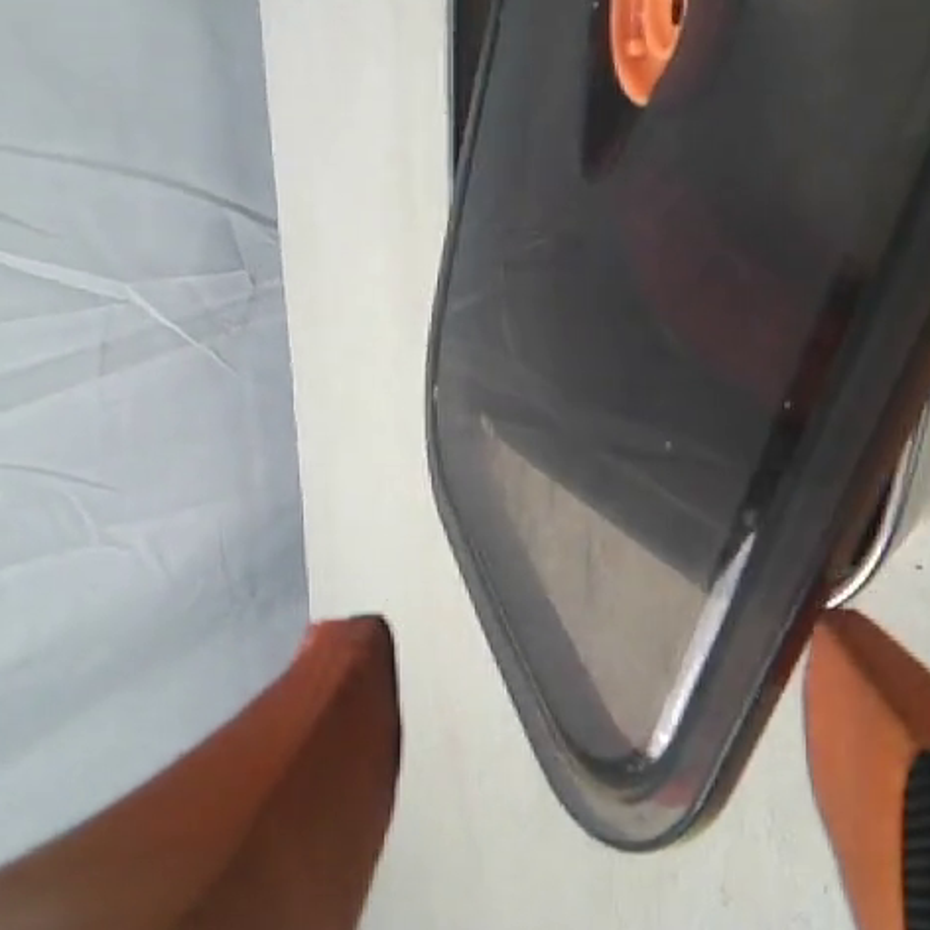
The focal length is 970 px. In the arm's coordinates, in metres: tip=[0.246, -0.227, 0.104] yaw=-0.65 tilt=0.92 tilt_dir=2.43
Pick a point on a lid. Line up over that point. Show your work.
Lid: at (818, 198)
Spot straight below the gripper: (727, 633)
Error right in the image ≈ 0.001 m
Error up in the image ≈ 0.058 m
Image right, in the arm's axes = (cos(yaw), sin(yaw)) = (cos(-0.65), sin(-0.65)) = (0.796, -0.605)
Image up, in the arm's axes = (-sin(yaw), cos(yaw)) = (0.605, 0.796)
Move = error right × image right + error up × image up = 0.001 × (0.796, -0.605) + 0.058 × (0.605, 0.796) = (0.036, 0.046) m
New position = tip + move = (0.246, -0.227) + (0.036, 0.046) = (0.282, -0.181) m
Length of the move = √(0.036² + 0.046²) = 0.058 m
Lined up to begin with (within 0.02 m)? 0.058 ≥ 0.02, so no
